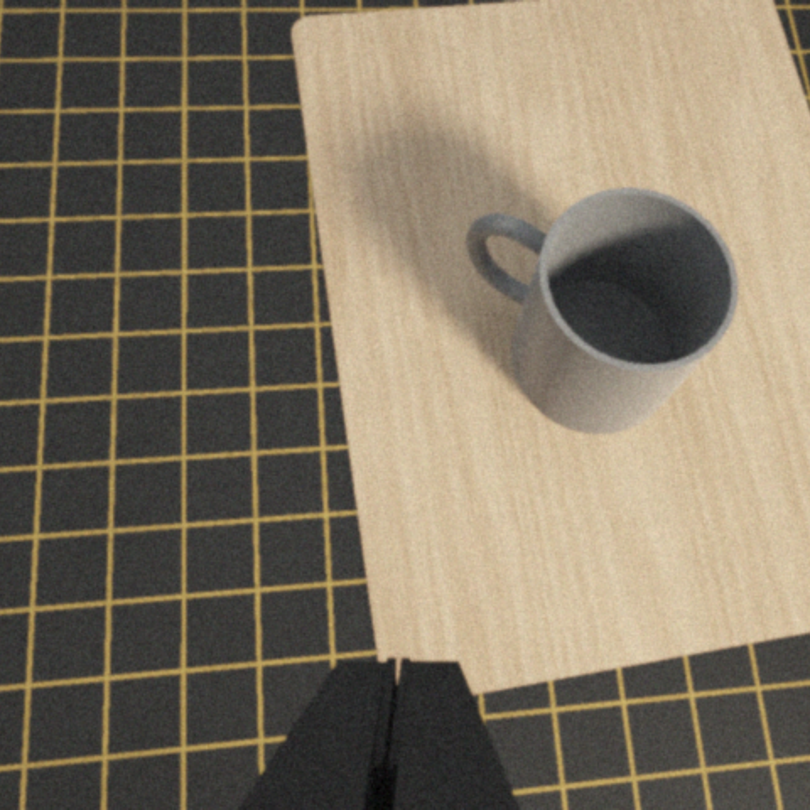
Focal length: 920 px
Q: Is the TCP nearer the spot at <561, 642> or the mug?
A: the spot at <561, 642>
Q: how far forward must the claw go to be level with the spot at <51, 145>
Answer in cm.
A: 38.7 centimeters
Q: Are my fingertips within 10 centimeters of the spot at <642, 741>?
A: nope
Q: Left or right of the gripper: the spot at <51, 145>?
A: left
